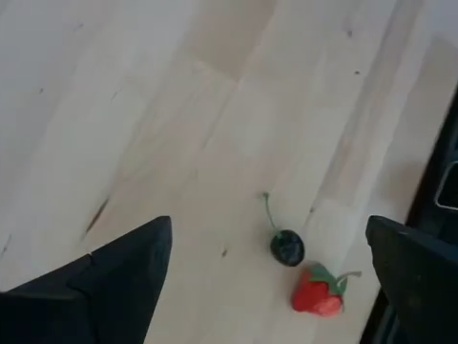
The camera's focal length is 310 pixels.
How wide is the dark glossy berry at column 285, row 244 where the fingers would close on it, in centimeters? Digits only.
2.4
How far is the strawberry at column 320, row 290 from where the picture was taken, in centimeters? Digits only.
21.1
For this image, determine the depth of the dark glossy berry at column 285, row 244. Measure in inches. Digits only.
8.2
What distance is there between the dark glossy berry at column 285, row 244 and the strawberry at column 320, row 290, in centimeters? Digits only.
4.1
